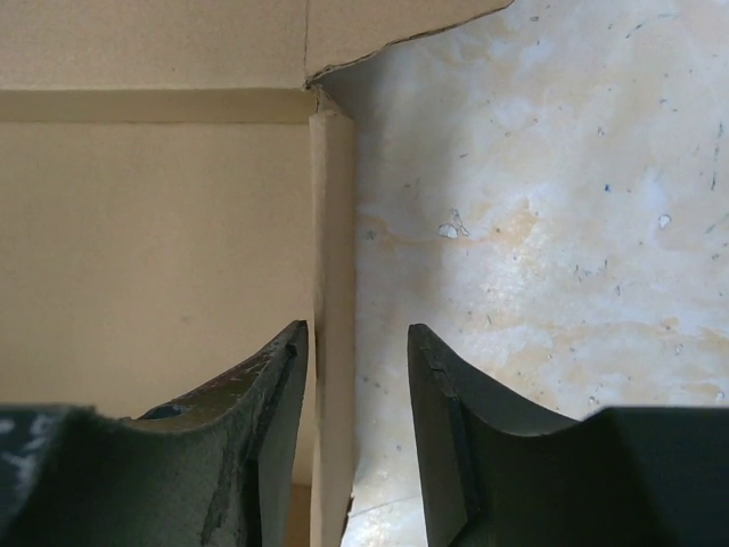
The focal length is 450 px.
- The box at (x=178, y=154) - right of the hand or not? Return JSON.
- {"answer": false}
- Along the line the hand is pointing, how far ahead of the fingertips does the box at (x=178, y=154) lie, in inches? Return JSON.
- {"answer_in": 3.3}
